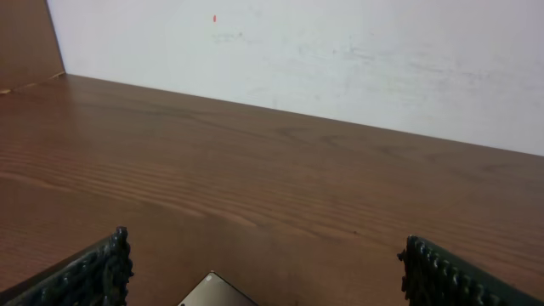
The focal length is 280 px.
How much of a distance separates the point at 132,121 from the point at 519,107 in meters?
0.770

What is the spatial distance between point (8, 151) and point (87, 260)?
1.409 feet

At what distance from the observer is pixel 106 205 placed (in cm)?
31.5

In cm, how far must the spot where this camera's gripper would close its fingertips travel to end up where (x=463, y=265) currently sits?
5.6

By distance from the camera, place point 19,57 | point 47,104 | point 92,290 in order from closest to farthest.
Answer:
1. point 92,290
2. point 47,104
3. point 19,57

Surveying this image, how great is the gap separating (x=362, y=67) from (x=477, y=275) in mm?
546

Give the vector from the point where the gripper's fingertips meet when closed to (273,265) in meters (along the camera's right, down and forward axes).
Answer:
(0.000, 0.080, 0.184)

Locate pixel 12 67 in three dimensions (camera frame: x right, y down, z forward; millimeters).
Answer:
(-502, -164, 524)

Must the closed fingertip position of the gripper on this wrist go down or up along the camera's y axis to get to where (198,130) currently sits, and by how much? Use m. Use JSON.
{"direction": "up", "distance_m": 0.074}

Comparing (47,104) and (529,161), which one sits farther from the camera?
(529,161)

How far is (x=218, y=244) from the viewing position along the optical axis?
0.958 feet

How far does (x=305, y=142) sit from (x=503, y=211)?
0.323 m

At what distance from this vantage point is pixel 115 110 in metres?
0.512

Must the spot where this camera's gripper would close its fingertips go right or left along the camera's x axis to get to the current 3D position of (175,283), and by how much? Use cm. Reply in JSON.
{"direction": "left", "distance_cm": 8.9}

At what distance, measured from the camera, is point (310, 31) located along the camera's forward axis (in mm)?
532

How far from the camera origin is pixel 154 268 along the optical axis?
0.259m

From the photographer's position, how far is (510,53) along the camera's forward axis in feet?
1.709

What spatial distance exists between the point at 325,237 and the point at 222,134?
0.262m

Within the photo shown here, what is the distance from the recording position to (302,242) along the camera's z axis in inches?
12.21

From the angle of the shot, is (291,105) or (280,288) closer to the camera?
(280,288)

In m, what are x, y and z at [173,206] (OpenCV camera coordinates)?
(-0.120, 0.063, 0.329)

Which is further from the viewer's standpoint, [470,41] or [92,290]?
[470,41]

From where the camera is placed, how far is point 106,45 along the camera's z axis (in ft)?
1.947

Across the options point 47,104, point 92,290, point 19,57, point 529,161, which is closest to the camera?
point 92,290

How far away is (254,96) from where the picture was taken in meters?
0.612

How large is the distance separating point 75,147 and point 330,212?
0.376 meters

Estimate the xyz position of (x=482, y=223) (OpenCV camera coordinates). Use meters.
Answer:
(0.290, 0.098, 0.381)
